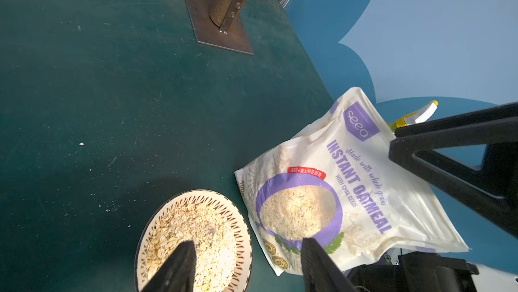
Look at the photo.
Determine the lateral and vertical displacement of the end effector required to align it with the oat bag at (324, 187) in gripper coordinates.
Right: 7.9 cm / down: 5.6 cm

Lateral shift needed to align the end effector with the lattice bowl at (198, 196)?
Left: 5.5 cm

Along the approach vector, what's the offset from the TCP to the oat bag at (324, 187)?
9.7 cm

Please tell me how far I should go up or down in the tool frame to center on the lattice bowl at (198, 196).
Down: 7.1 cm

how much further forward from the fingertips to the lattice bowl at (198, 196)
10.0 cm

